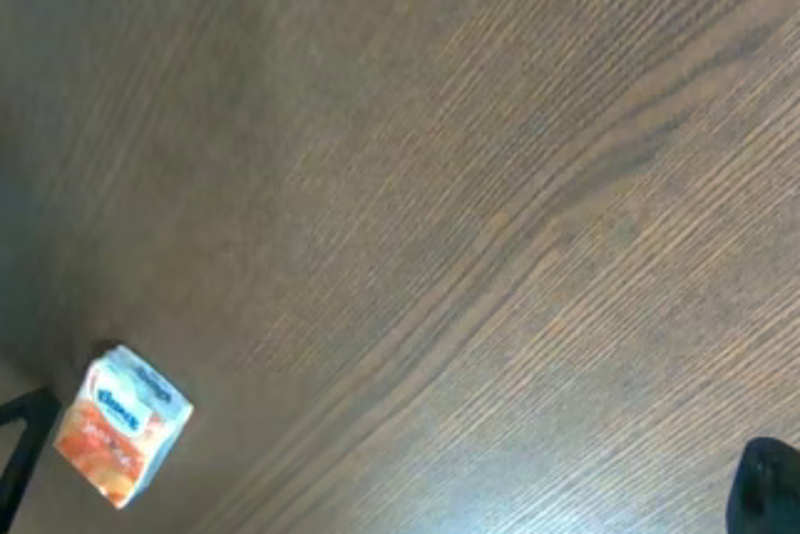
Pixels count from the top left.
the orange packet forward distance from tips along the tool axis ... 26.1 centimetres
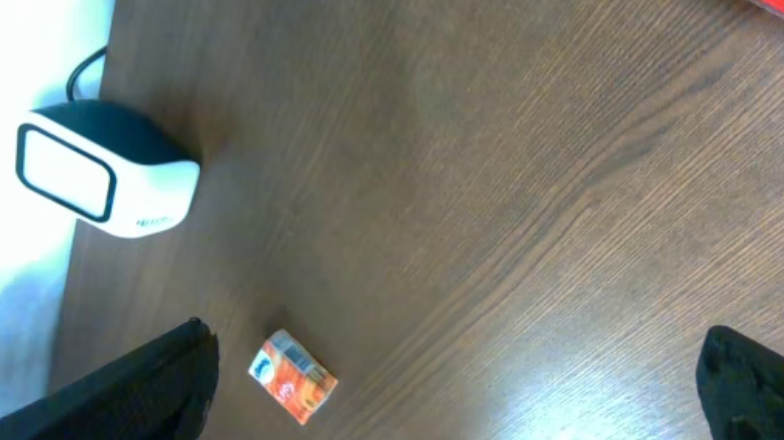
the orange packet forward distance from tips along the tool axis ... 27.1 centimetres
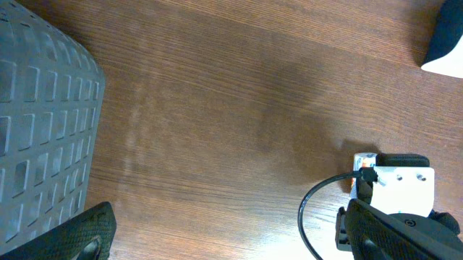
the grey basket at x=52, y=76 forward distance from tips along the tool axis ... 13.1 centimetres
